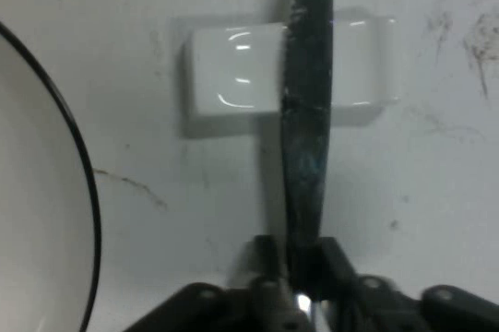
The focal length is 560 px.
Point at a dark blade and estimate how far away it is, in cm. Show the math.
Location: (308, 131)
Edge pixels: (280, 94), (331, 96)
Size in pixels = √((331 - 280)² + (96 - 94)²) = 51 px
Actual size ≈ 1.7 cm
Depth = focal length · actual size / size in pixels = 560 · 1.7 / 51 = 18.7 cm
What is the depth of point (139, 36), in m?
0.202
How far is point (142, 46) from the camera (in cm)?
20.2
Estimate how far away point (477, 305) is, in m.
0.129
